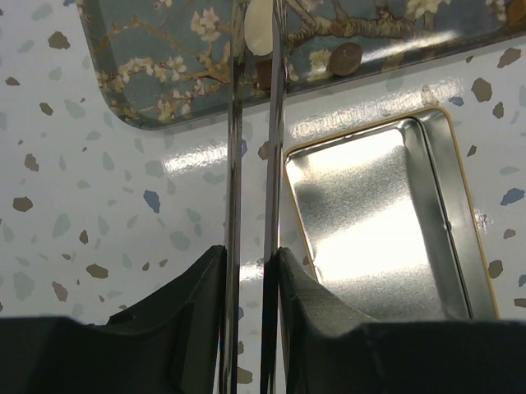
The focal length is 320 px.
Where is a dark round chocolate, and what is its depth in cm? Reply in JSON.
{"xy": [346, 57], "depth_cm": 23.5}
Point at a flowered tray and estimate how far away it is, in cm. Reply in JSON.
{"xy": [161, 51], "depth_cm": 26.1}
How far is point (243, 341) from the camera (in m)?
0.28
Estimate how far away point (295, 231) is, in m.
0.27
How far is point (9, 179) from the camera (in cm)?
28.7
